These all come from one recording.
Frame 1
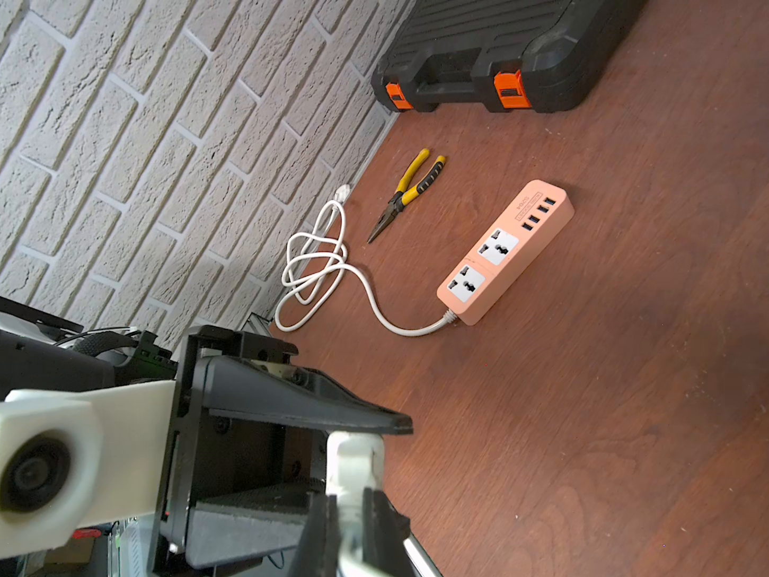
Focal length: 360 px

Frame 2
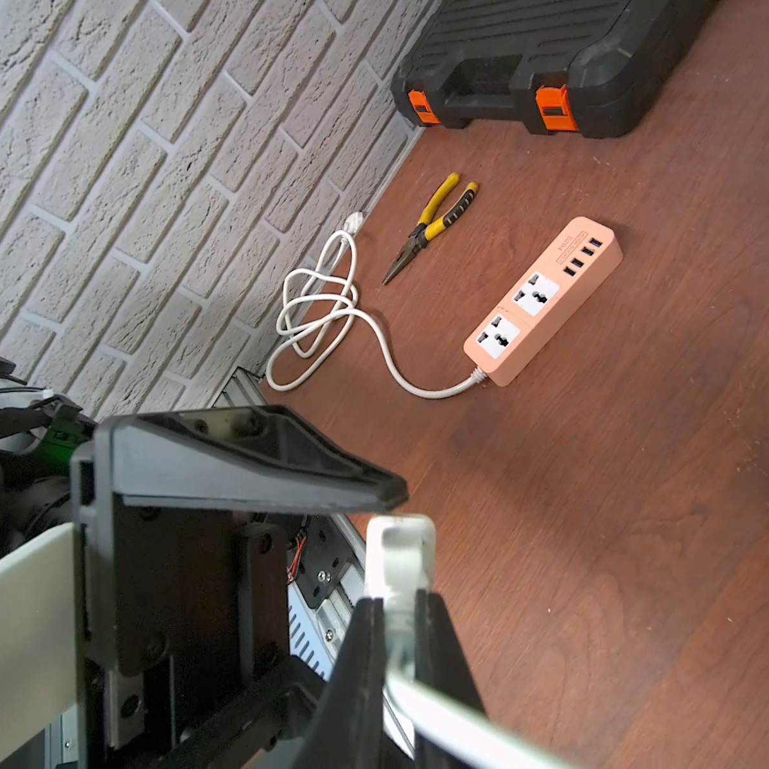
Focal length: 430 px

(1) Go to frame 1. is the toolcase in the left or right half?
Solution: right
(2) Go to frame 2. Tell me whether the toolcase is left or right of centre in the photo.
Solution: right
